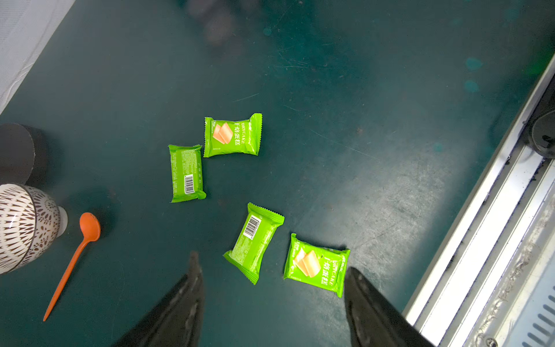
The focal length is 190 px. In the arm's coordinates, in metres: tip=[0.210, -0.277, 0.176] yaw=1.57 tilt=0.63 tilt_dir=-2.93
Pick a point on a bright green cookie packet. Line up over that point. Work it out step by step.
Bright green cookie packet: pixel (186, 156)
Spot straight below the gripper: (294, 227)
Gap right in the picture ≈ -0.151 m
Gap up in the picture ≈ 0.093 m
Picture right, in the arm's axes = (cos(yaw), sin(yaw)) = (cos(1.57), sin(1.57)) = (0.001, 1.000)
Picture up, in the arm's axes = (-sin(yaw), cos(yaw)) = (-1.000, 0.001)
Move = gap right × picture right + gap up × picture up = -0.151 × (0.001, 1.000) + 0.093 × (-1.000, 0.001) = (-0.093, -0.151) m
Target = tip + move = (0.210, -0.277) + (-0.093, -0.151) = (0.117, -0.428) m
Length of the move = √((-0.093)² + (-0.151)²) = 0.177 m
Already lined up (within 0.02 m)? 0.177 ≥ 0.02, so no
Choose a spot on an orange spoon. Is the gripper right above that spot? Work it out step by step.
Orange spoon: pixel (89, 224)
Spot straight below the gripper: (294, 227)
Gap right in the picture ≈ -0.301 m
Gap up in the picture ≈ 0.001 m
Picture right, in the arm's axes = (cos(yaw), sin(yaw)) = (cos(1.57), sin(1.57)) = (0.001, 1.000)
Picture up, in the arm's axes = (-sin(yaw), cos(yaw)) = (-1.000, 0.001)
Move = gap right × picture right + gap up × picture up = -0.301 × (0.001, 1.000) + 0.001 × (-1.000, 0.001) = (-0.001, -0.301) m
Target = tip + move = (0.210, -0.277) + (-0.001, -0.301) = (0.209, -0.578) m
Length of the move = √((-0.001)² + (-0.301)²) = 0.301 m
Lined up (within 0.02 m)? 0.301 ≥ 0.02, so no
